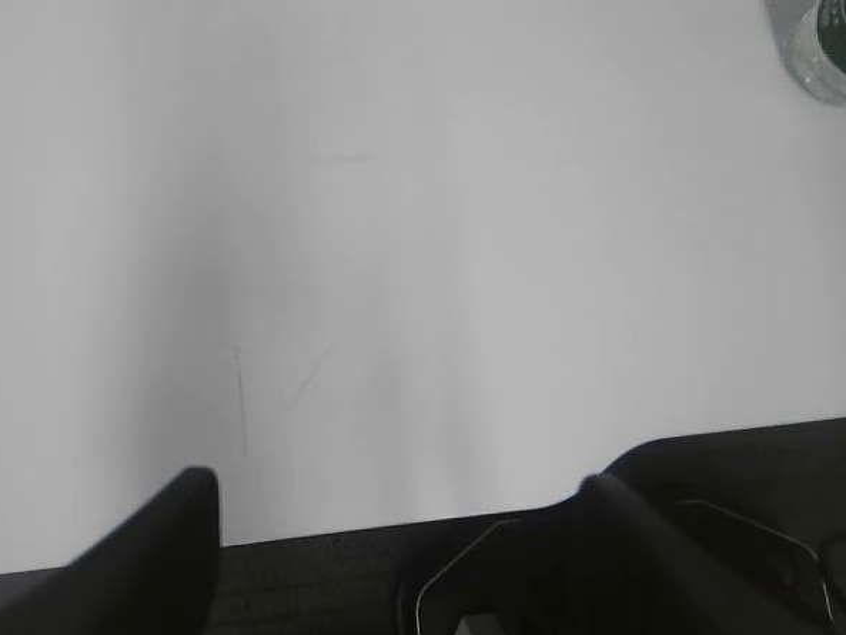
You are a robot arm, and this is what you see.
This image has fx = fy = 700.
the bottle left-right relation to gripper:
right
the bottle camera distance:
352 mm
